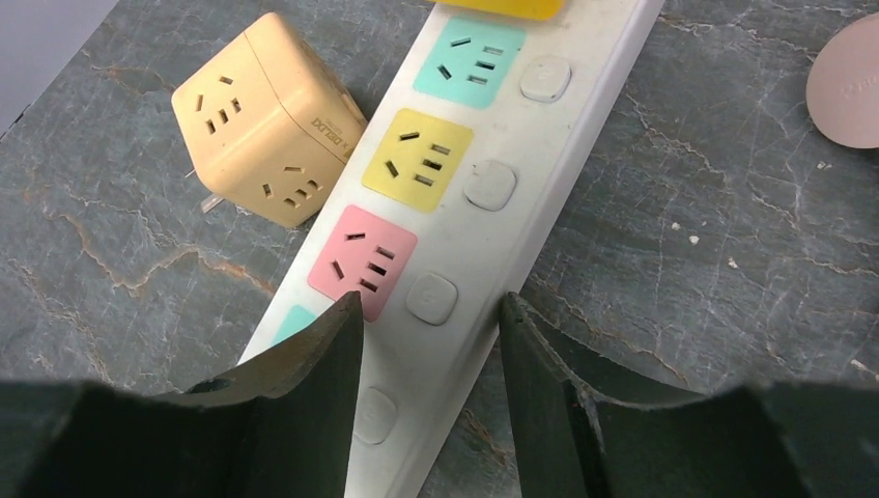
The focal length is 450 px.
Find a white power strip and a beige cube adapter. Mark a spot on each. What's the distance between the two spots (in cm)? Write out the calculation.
White power strip: pixel (471, 238), depth ≈ 14.7 cm
Beige cube adapter: pixel (270, 116), depth ≈ 15.6 cm
Difference across the image ≈ 8.2 cm
Depth difference = 15.6 - 14.7 = 0.9 cm
Straight-line distance = √(difference across the image² + depth difference²) = √(8.2² + 0.9²) = 8.2 cm
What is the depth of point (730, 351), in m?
0.14
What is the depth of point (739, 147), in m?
0.15
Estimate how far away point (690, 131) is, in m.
0.16
